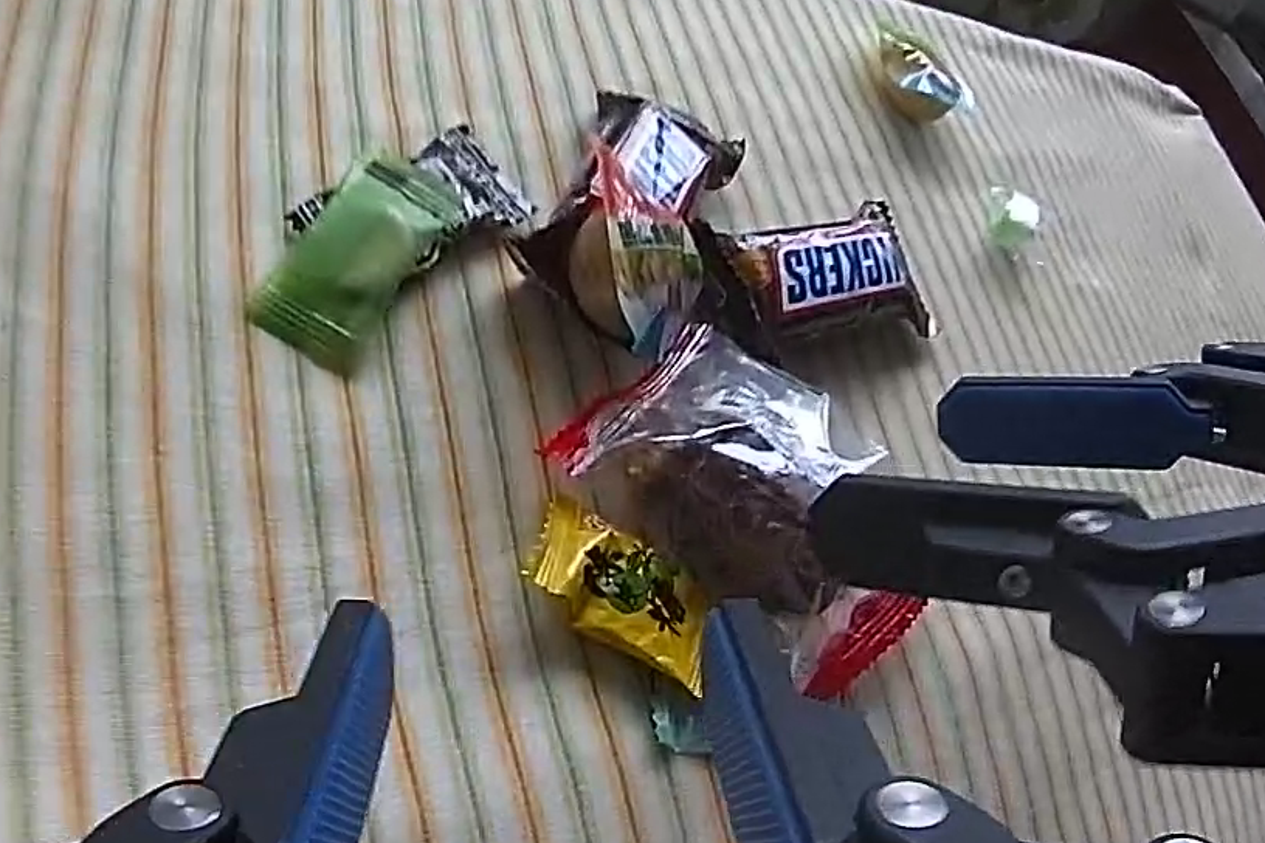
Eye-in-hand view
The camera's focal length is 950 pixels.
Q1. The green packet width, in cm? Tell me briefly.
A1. It measures about 2.1 centimetres.

